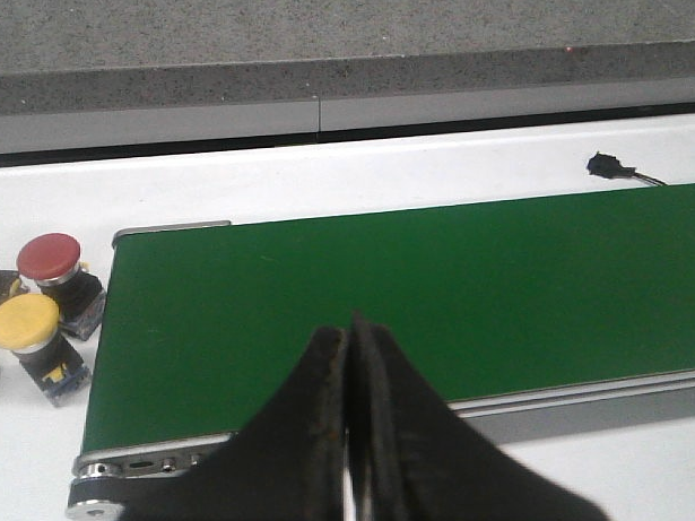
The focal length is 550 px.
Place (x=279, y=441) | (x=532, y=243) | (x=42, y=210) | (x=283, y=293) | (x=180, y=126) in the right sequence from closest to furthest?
(x=279, y=441) → (x=283, y=293) → (x=532, y=243) → (x=42, y=210) → (x=180, y=126)

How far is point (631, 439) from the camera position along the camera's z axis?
0.37m

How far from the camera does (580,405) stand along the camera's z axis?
33.0cm

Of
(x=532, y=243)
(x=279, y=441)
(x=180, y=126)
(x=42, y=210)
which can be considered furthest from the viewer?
(x=180, y=126)

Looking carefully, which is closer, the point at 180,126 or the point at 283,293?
the point at 283,293

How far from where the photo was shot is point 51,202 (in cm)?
49.2

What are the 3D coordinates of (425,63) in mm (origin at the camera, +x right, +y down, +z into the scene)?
(72, -181, 503)

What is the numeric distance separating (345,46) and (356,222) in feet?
0.65

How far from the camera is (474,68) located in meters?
0.51

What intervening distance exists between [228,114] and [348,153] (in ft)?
0.40

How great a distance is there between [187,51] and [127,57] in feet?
0.17

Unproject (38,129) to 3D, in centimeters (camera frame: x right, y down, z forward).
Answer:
(-28.1, -12.0, 50.5)

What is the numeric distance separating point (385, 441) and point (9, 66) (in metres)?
0.51

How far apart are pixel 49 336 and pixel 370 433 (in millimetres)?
300

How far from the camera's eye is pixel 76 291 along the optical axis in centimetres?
37.9

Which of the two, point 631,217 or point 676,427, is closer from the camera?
point 676,427

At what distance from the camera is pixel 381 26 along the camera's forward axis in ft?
1.72

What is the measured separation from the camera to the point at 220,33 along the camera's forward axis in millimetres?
506

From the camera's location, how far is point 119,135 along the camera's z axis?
0.52 m

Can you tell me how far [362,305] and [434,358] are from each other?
5.5cm

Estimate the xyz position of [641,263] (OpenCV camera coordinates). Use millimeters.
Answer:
(196, 2, 373)

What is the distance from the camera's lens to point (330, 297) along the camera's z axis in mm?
352

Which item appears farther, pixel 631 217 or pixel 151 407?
pixel 631 217
